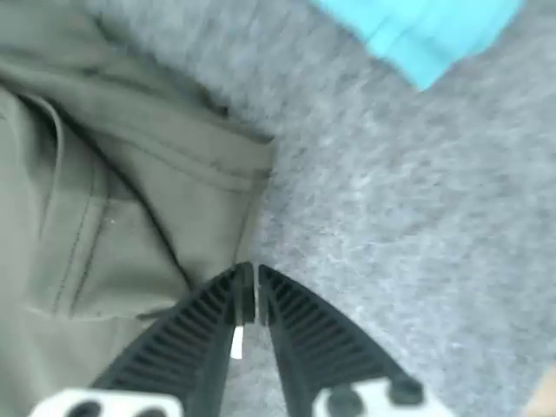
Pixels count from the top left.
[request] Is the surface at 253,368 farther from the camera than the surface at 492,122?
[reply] Yes
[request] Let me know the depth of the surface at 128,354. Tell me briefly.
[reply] 3 inches or so.
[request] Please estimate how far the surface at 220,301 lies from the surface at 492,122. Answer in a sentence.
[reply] The distance is about 5 inches.
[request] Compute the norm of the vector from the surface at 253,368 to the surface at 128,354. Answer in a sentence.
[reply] My estimate is 4 inches.
